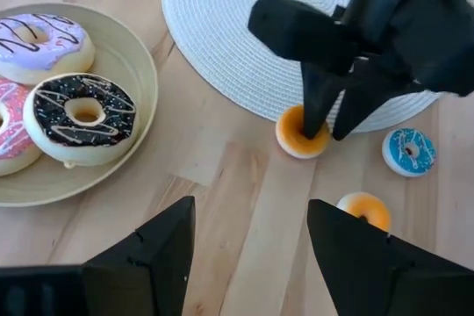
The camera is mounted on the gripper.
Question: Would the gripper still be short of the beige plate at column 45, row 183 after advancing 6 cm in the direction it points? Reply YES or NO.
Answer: YES

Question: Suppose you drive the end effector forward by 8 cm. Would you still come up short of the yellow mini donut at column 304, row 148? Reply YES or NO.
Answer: YES

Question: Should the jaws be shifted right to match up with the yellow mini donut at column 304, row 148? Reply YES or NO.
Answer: YES

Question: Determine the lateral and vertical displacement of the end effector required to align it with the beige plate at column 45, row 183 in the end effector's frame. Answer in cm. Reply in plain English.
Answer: The sideways and vertical offset from the gripper's axis to the beige plate at column 45, row 183 is 16.1 cm to the left and 4.0 cm down.

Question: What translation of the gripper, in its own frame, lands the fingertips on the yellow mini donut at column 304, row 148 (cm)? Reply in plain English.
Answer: In the end effector's own frame, reaching the yellow mini donut at column 304, row 148 takes a move of 5.6 cm to the right, 2.2 cm down and 14.8 cm forward.

